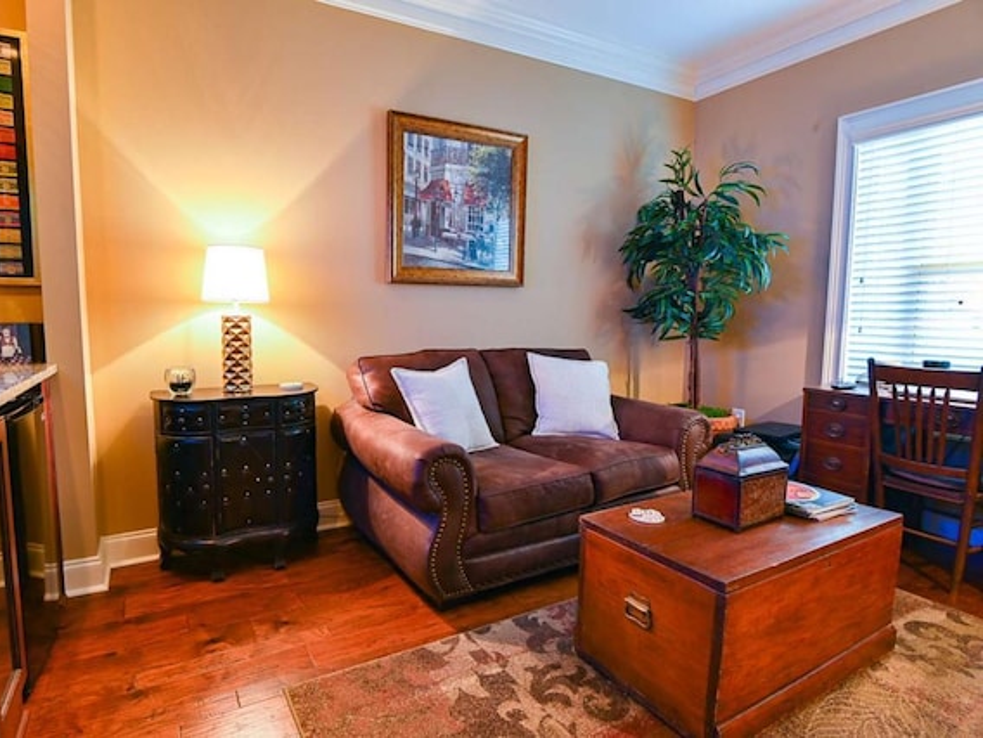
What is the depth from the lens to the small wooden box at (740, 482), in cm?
168.6
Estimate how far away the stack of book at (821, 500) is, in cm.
180.2
